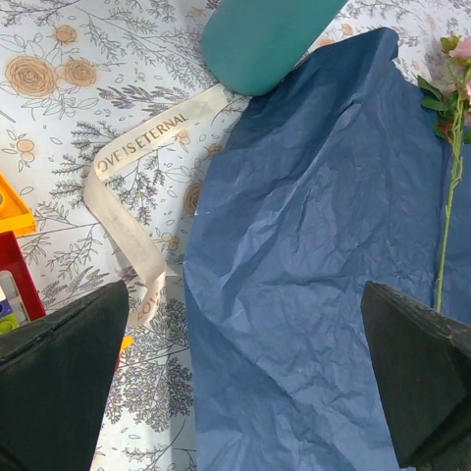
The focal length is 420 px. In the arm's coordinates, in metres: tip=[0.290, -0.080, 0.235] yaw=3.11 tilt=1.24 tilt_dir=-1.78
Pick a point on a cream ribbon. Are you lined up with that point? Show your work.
Cream ribbon: at (152, 134)
Where the gripper would land, going straight down: (124, 341)
Gap right in the image ≈ 0.006 m
Gap up in the image ≈ 0.188 m
Image right, in the arm's axes = (cos(yaw), sin(yaw)) = (cos(3.11), sin(3.11)) = (-1.000, 0.032)
Image up, in the arm's axes = (-sin(yaw), cos(yaw)) = (-0.032, -1.000)
Move = gap right * image right + gap up * image up = 0.006 * (-1.000, 0.032) + 0.188 * (-0.032, -1.000) = (-0.012, -0.188) m
Target = tip + move = (0.290, -0.080) + (-0.012, -0.188) = (0.278, -0.268) m
Length of the move = sqrt((-0.012)^2 + (-0.188)^2) = 0.188 m
Lined up (within 0.02 m)? 0.188 >= 0.02, so no
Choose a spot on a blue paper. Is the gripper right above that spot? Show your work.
Blue paper: at (320, 218)
Where the gripper would land, going straight down: (124, 341)
Gap right in the image ≈ 0.185 m
Gap up in the image ≈ 0.132 m
Image right, in the arm's axes = (cos(yaw), sin(yaw)) = (cos(3.11), sin(3.11)) = (-1.000, 0.032)
Image up, in the arm's axes = (-sin(yaw), cos(yaw)) = (-0.032, -1.000)
Move = gap right * image right + gap up * image up = 0.185 * (-1.000, 0.032) + 0.132 * (-0.032, -1.000) = (-0.189, -0.126) m
Target = tip + move = (0.290, -0.080) + (-0.189, -0.126) = (0.101, -0.206) m
Length of the move = sqrt((-0.189)^2 + (-0.126)^2) = 0.227 m
Lined up (within 0.02 m)? 0.227 >= 0.02, so no
